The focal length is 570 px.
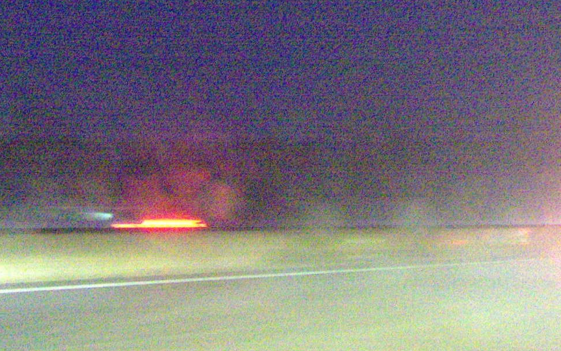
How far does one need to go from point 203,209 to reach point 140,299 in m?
9.39

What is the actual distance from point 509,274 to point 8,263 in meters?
9.60

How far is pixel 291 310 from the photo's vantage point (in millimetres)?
7582

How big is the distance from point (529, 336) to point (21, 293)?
7.28 m

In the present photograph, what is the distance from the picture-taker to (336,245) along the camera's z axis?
43.8ft

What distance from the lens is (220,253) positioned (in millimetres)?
11611

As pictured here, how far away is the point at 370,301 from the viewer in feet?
27.6

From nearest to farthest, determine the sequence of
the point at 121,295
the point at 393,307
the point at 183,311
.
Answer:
the point at 183,311 < the point at 393,307 < the point at 121,295

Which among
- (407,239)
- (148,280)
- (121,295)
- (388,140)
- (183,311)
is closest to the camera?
(183,311)

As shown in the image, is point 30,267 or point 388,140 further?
point 388,140

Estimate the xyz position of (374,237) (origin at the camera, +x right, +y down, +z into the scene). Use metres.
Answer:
(2.28, 1.46, 13.97)

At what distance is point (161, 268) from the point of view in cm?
1088

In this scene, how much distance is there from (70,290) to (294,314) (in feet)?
13.0

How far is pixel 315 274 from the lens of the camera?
36.4 feet

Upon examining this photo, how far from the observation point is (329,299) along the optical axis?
28.0 feet

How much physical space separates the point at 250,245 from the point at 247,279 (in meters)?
1.36

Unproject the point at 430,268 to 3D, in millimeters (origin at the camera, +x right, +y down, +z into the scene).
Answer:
(3165, 1888, 12055)

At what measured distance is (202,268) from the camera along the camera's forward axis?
11230 mm

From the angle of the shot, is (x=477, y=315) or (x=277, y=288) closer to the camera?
(x=477, y=315)

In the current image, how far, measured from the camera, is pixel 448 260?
14210 mm

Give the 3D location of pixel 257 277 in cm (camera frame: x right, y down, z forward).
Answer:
(-44, 182, 1051)

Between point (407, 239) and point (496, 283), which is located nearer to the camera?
point (496, 283)

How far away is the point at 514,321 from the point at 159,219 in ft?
37.4
